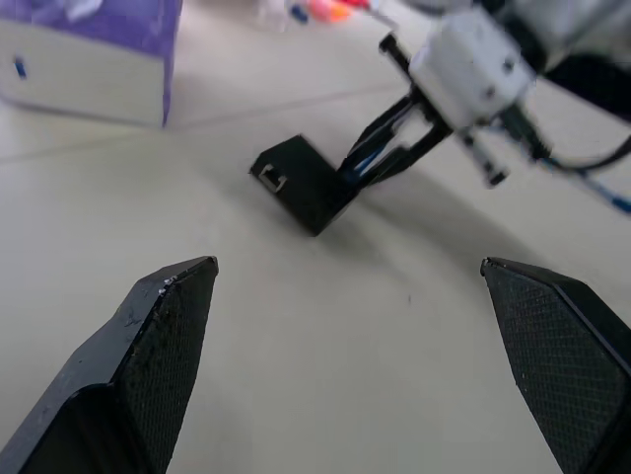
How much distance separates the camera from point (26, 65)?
221 mm

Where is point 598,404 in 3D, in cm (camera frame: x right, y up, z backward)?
(4.4, -2.6, -6.1)

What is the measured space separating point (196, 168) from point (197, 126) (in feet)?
0.165

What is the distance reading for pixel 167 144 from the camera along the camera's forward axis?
10.31 inches

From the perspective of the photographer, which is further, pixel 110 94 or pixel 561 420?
pixel 110 94

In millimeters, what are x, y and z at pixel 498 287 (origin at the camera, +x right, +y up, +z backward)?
(45, -12, -95)

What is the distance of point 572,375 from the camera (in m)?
0.067

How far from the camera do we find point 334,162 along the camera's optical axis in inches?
11.79

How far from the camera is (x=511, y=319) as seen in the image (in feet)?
0.291

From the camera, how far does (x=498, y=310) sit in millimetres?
96

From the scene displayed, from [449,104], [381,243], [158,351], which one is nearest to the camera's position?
[158,351]

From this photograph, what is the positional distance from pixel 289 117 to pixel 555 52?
19.7 centimetres

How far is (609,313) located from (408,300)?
0.515ft

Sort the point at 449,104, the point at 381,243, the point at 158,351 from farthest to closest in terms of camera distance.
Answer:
the point at 381,243 → the point at 449,104 → the point at 158,351

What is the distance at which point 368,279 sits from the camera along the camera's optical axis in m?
0.226

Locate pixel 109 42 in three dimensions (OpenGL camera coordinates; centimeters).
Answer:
(-11.6, 11.0, -21.9)

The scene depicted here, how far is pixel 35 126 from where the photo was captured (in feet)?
0.772

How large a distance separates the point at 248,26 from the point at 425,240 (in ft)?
1.142

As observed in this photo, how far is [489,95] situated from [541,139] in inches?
1.39

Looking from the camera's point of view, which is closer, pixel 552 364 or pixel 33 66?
pixel 552 364

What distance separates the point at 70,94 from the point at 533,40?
26.7 cm

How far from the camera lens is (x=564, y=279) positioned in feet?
0.250

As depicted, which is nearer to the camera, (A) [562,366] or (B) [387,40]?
(A) [562,366]
